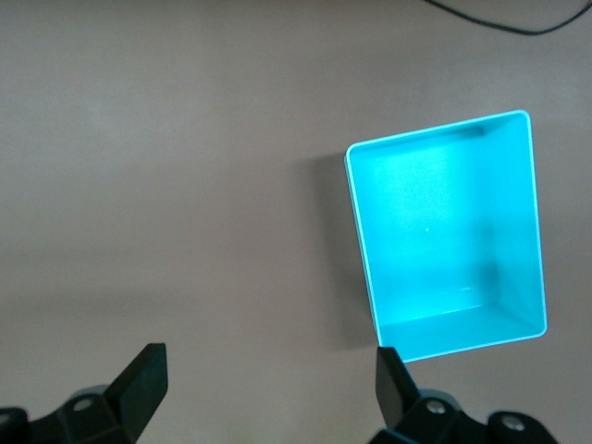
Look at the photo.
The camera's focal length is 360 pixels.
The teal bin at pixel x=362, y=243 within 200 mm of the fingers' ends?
no

